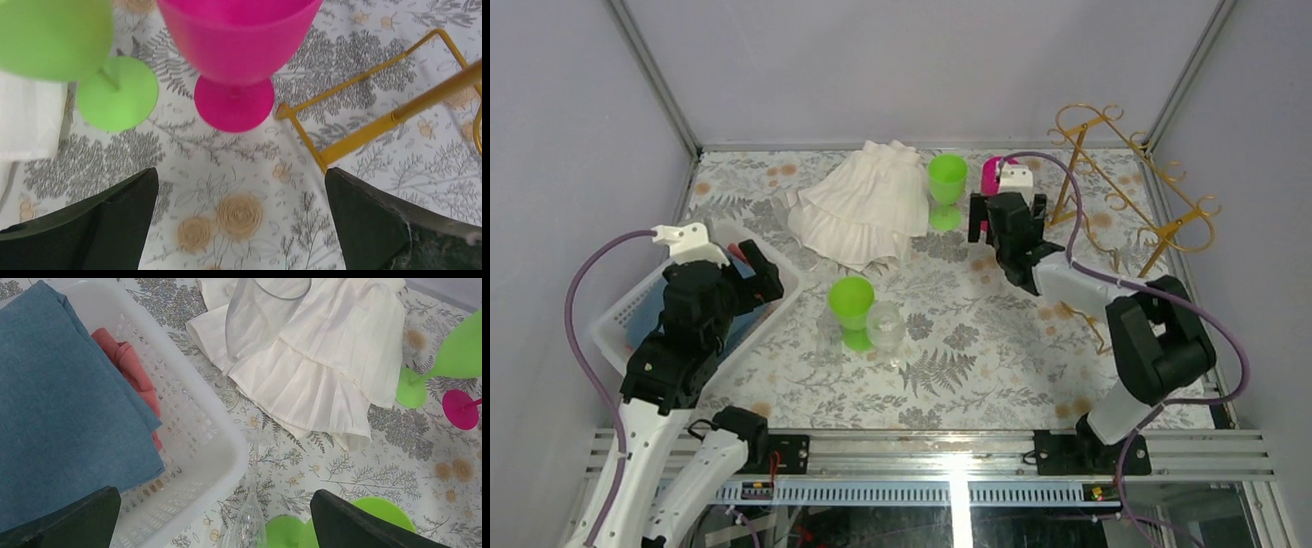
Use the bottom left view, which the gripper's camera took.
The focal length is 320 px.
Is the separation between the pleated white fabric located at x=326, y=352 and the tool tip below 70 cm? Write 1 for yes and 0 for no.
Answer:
1
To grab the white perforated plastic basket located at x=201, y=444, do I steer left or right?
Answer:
left
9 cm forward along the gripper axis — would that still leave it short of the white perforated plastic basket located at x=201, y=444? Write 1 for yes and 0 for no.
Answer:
1
